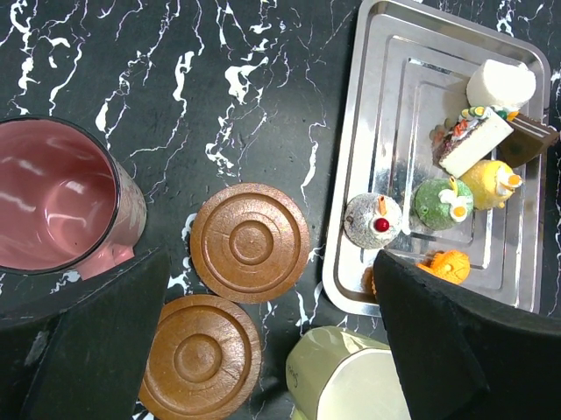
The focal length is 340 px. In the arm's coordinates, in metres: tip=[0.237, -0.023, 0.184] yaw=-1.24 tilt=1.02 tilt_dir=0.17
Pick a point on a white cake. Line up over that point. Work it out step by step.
White cake: pixel (500, 85)
Where the gripper would land: (228, 256)
Error right in the picture ≈ 0.279 m
Error up in the picture ≈ 0.182 m
Picture right, in the arm's axes = (cos(yaw), sin(yaw)) = (cos(-1.24), sin(-1.24)) = (0.325, -0.946)
Picture up, in the arm's axes = (-sin(yaw), cos(yaw)) = (0.946, 0.325)
Move = error right * picture right + error up * picture up = 0.279 * (0.325, -0.946) + 0.182 * (0.946, 0.325) = (0.263, -0.205) m
Goal = tip + move = (0.237, -0.023) + (0.263, -0.205) = (0.500, -0.228) m
Length of the move = sqrt(0.263^2 + (-0.205)^2) = 0.333 m
Lined up before moving (within 0.02 m)? 0.333 >= 0.02, so no
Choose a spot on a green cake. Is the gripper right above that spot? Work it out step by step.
Green cake: pixel (443, 200)
Where the gripper would land: (228, 256)
Error right in the picture ≈ 0.205 m
Error up in the picture ≈ 0.055 m
Picture right, in the arm's axes = (cos(yaw), sin(yaw)) = (cos(-1.24), sin(-1.24)) = (0.325, -0.946)
Picture up, in the arm's axes = (-sin(yaw), cos(yaw)) = (0.946, 0.325)
Move = error right * picture right + error up * picture up = 0.205 * (0.325, -0.946) + 0.055 * (0.946, 0.325) = (0.119, -0.176) m
Goal = tip + move = (0.237, -0.023) + (0.119, -0.176) = (0.356, -0.199) m
Length of the move = sqrt(0.119^2 + (-0.176)^2) = 0.212 m
Lined up (within 0.02 m)? 0.212 >= 0.02, so no
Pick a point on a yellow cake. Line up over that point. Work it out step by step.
Yellow cake: pixel (492, 179)
Where the gripper would land: (228, 256)
Error right in the picture ≈ 0.270 m
Error up in the picture ≈ 0.081 m
Picture right, in the arm's axes = (cos(yaw), sin(yaw)) = (cos(-1.24), sin(-1.24)) = (0.325, -0.946)
Picture up, in the arm's axes = (-sin(yaw), cos(yaw)) = (0.946, 0.325)
Move = error right * picture right + error up * picture up = 0.270 * (0.325, -0.946) + 0.081 * (0.946, 0.325) = (0.164, -0.229) m
Goal = tip + move = (0.237, -0.023) + (0.164, -0.229) = (0.401, -0.252) m
Length of the move = sqrt(0.164^2 + (-0.229)^2) = 0.282 m
Lined up before moving (within 0.02 m)? 0.282 >= 0.02, so no
